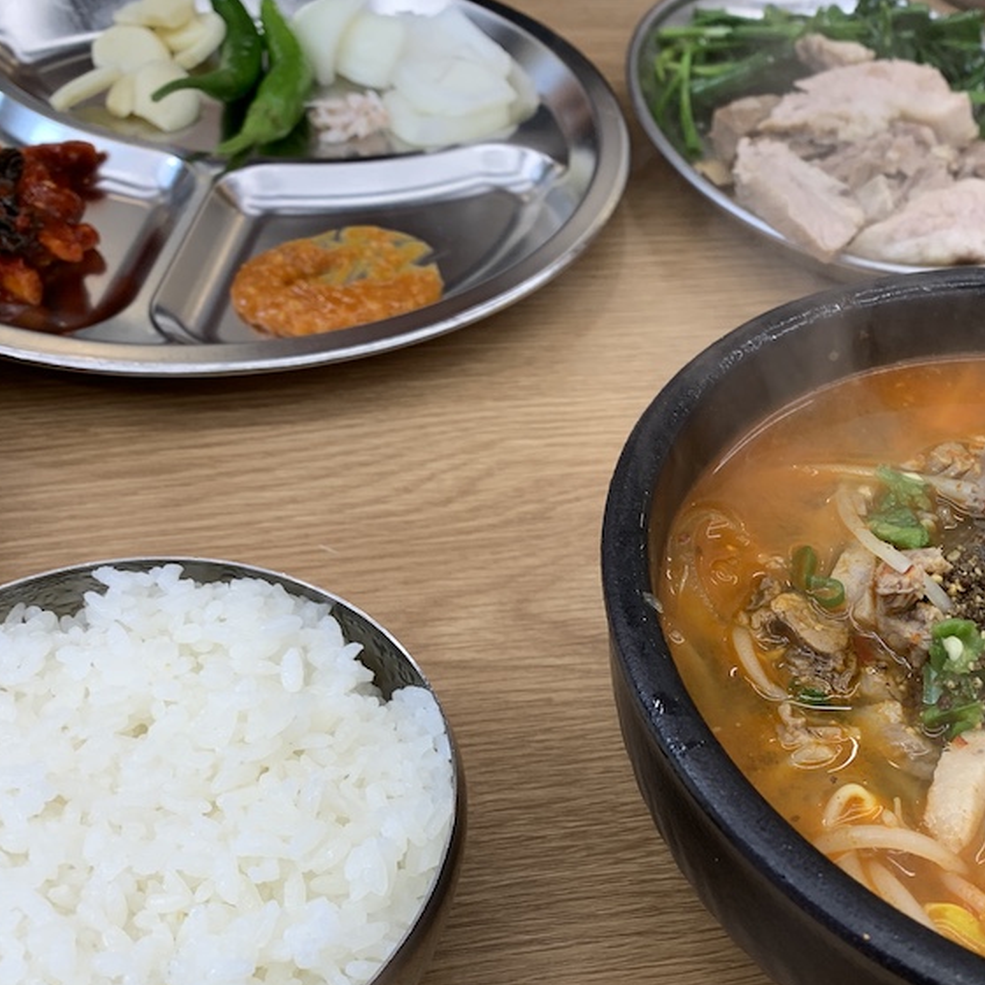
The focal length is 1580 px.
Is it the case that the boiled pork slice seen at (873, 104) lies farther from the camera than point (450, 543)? Yes
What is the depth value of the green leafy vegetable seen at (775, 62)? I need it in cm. 55.6 cm or so.
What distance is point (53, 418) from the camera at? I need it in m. 0.412 m from the camera.
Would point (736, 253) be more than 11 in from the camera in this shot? Yes
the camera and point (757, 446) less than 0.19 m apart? No
